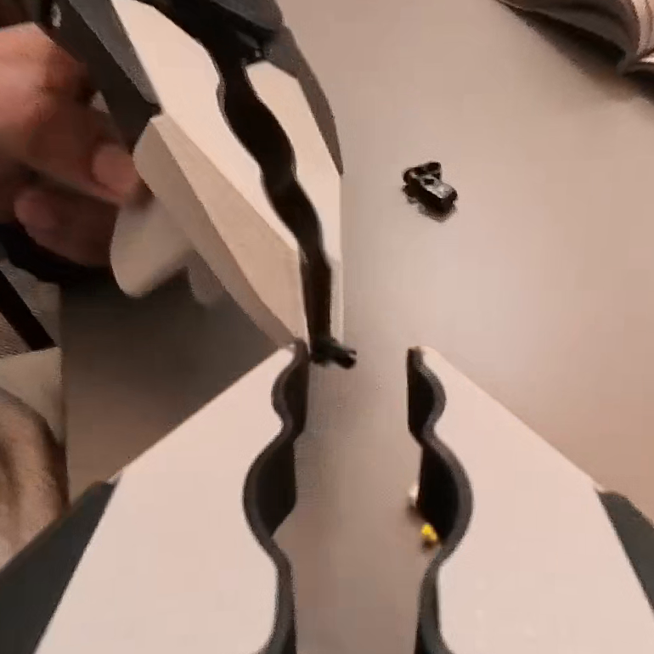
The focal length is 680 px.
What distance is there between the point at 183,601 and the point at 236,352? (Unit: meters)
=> 0.172
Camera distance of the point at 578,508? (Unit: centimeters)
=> 8.6
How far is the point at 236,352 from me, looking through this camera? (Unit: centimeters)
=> 24.4
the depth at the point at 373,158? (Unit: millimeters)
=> 303
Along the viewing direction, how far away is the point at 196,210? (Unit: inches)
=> 6.6
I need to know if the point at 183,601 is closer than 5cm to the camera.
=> no
